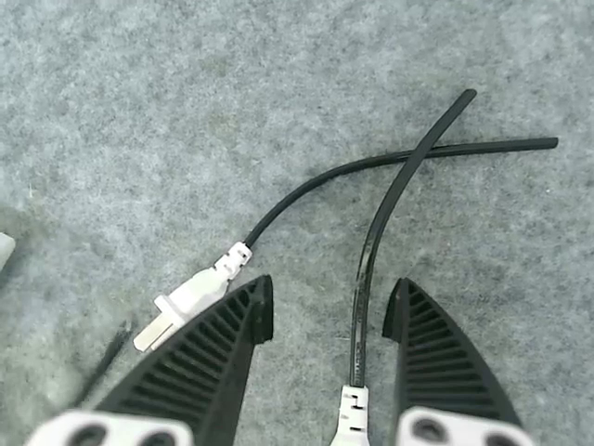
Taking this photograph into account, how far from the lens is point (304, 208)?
169mm

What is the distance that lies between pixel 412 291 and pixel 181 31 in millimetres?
149

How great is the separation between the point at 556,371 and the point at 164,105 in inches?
7.24

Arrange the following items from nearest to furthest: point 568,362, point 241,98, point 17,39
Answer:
1. point 568,362
2. point 241,98
3. point 17,39

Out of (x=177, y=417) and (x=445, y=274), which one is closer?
(x=177, y=417)

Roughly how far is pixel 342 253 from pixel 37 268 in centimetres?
13.5

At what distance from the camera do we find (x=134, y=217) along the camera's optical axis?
0.181 metres

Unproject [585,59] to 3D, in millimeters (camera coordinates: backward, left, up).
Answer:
(-157, -109, 60)

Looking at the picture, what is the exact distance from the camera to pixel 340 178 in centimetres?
16.8

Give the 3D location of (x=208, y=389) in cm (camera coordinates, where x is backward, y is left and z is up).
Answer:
(-8.6, 1.7, -3.5)

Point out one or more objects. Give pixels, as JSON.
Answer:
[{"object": "thin cord", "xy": [371, 242]}]

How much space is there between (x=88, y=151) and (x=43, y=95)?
3.8 cm

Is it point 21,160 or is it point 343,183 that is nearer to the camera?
point 343,183

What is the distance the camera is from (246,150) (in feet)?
0.576

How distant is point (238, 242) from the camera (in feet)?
0.562

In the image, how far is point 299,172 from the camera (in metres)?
0.171

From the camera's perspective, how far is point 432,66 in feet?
0.545

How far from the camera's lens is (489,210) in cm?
15.7
